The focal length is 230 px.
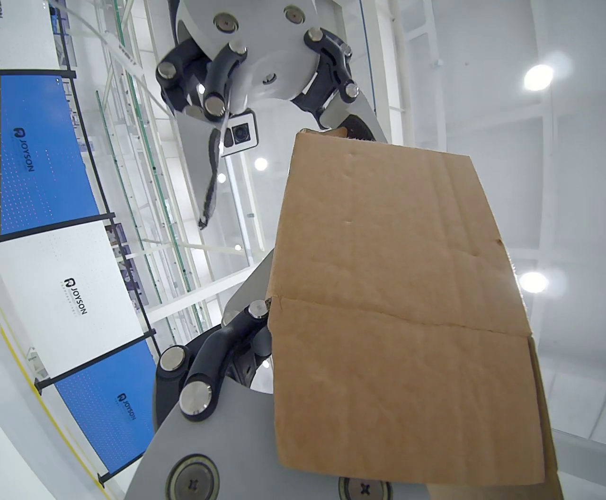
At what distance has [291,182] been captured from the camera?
0.292 feet

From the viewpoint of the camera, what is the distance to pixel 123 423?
2522 millimetres

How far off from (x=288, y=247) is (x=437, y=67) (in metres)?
3.61

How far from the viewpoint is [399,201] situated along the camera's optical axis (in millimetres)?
84

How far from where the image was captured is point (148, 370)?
9.012 feet

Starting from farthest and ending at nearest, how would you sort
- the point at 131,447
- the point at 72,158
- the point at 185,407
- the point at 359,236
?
the point at 131,447
the point at 72,158
the point at 359,236
the point at 185,407

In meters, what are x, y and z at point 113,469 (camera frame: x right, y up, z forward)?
(-2.016, -2.620, 2.413)

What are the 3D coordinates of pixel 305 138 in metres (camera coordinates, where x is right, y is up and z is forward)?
(0.008, 0.048, 0.101)

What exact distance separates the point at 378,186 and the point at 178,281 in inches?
174.61

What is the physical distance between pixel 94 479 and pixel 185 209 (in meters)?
3.67

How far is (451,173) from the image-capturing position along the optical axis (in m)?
0.09

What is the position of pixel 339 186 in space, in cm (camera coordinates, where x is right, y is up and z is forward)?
(2.0, 2.3, 8.8)

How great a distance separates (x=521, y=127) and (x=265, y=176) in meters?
3.54

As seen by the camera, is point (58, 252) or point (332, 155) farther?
point (58, 252)

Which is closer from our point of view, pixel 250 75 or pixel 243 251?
pixel 250 75

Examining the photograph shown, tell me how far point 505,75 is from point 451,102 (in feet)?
1.87

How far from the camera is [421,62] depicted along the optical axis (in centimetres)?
249.8

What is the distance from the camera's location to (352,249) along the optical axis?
0.07 meters

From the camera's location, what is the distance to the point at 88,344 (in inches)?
92.40

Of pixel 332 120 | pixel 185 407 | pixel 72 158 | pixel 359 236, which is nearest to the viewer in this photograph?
pixel 185 407

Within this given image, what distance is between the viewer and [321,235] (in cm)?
7.7

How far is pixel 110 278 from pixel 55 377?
1.10m
